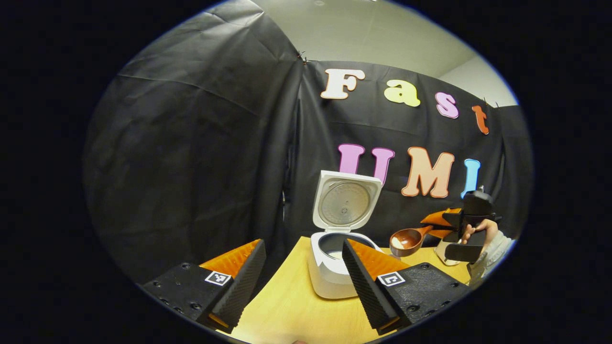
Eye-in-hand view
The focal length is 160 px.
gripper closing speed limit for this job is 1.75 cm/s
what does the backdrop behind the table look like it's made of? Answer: It looks like black fabric or thin sheeting, with visible creases.
For this photo, is the surface at (302, 180) or the surface at (255, 203) closer to the camera? Answer: surface at (255, 203)
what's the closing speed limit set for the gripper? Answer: 1.75 cm/s
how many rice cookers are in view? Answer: just one
Guess how far the rice cooker @ (334, 267) is from the lens. (in inches) Answer: 11.9
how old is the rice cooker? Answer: Can't tell its age from the photo.
